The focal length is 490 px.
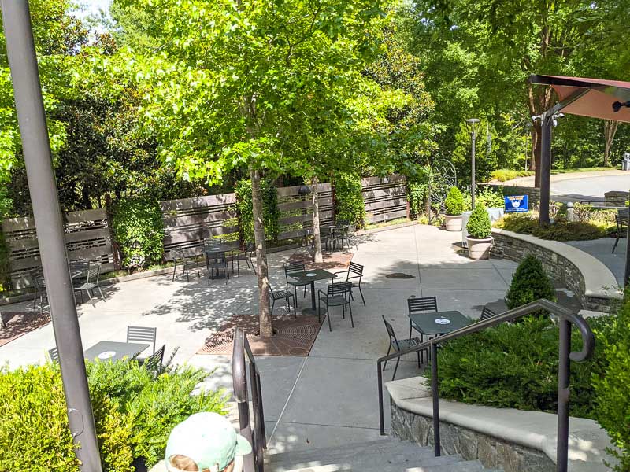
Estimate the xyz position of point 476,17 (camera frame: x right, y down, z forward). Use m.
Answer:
(2.71, -3.66, 8.14)

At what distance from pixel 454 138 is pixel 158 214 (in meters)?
17.4

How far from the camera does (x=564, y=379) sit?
93.4 inches

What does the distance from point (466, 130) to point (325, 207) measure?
8595 millimetres

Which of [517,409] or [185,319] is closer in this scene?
[517,409]

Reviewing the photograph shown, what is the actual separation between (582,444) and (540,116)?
12.2 meters

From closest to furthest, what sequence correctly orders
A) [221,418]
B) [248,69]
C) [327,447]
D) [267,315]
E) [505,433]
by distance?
1. [221,418]
2. [505,433]
3. [327,447]
4. [248,69]
5. [267,315]

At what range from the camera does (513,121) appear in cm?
4456

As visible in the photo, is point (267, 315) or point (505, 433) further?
point (267, 315)

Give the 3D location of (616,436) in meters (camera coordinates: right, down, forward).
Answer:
(1.34, 0.89, 2.16)

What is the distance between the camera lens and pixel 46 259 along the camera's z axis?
2682 mm

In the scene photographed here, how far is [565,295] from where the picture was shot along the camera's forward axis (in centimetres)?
999

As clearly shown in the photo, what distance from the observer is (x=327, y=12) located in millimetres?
6543

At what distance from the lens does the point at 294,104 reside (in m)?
7.76

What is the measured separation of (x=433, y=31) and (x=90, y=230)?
10.9 meters

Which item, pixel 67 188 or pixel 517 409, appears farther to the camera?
pixel 67 188

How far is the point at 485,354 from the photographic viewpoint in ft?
14.3

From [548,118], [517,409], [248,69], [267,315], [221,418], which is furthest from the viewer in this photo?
[548,118]

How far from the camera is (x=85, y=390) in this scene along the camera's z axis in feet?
9.56

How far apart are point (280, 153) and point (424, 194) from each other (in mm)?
14682

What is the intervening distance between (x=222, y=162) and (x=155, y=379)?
9.88 feet

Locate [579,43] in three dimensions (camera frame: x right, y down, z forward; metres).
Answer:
(9.32, -6.77, 17.09)

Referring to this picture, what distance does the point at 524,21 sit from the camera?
25.9ft
